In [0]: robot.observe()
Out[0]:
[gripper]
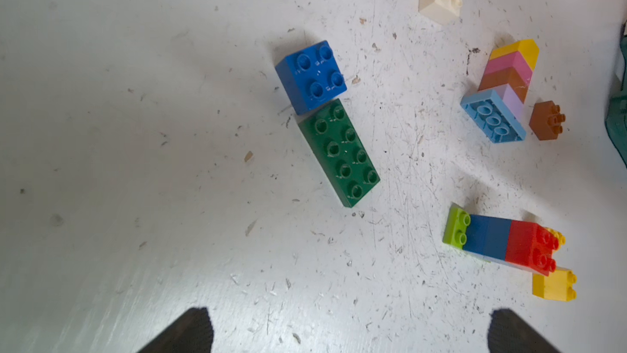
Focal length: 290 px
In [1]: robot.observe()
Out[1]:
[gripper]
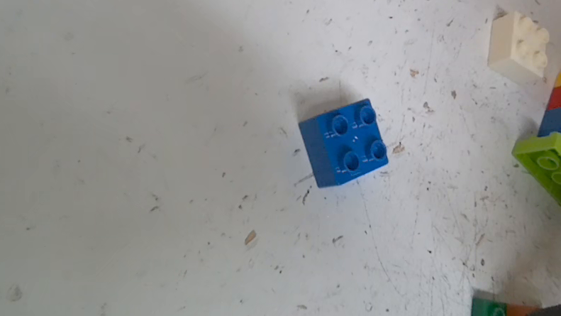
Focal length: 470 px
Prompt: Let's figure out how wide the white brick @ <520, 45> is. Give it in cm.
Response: approximately 3.8cm

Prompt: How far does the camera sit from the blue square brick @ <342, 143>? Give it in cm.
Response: approximately 21.7cm

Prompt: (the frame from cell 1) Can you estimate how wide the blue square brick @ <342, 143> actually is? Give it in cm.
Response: approximately 3.6cm

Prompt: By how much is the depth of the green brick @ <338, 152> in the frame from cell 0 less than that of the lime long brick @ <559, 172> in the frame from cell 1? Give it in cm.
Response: 11.1cm

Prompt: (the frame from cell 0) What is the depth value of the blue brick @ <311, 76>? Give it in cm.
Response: approximately 17.3cm

